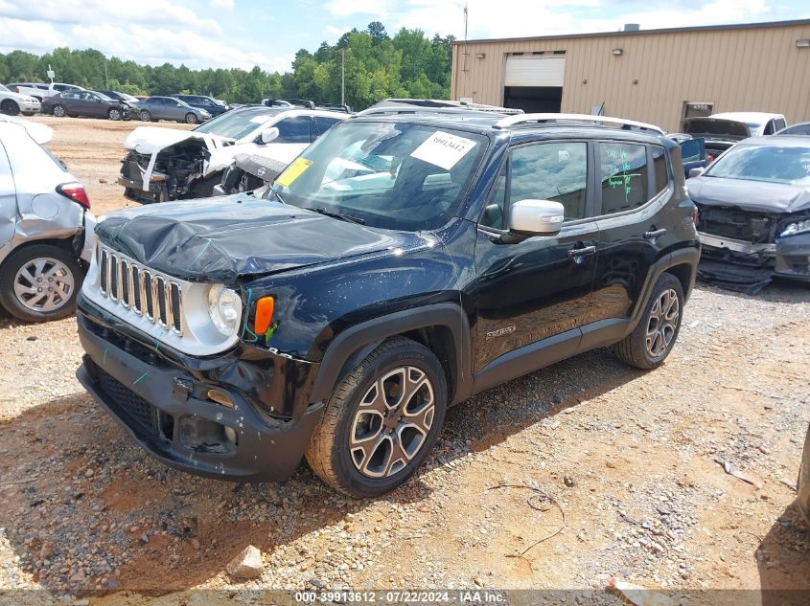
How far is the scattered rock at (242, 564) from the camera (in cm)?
275.6
